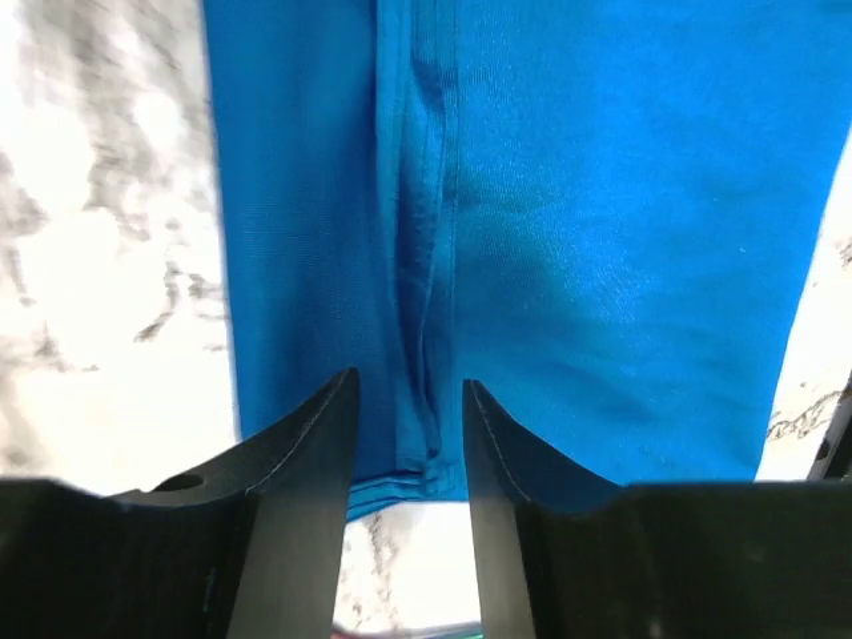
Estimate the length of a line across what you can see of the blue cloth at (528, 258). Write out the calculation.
Real size ≈ 18.4 cm
Endpoints: (226, 258), (810, 258)
Size in pixels = 810 - 226 = 584 px
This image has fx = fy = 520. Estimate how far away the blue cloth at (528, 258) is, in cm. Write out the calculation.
Distance = focal length × real size / size in pixels = 520 × 18.4 / 584 = 16.4 cm
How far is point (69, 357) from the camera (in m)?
0.16
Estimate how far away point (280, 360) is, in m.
0.16
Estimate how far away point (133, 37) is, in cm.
12.8
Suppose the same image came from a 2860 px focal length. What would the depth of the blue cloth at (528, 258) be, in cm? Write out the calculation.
Distance = focal length × real size / size in pixels = 2860 × 18.4 / 584 = 90.1 cm
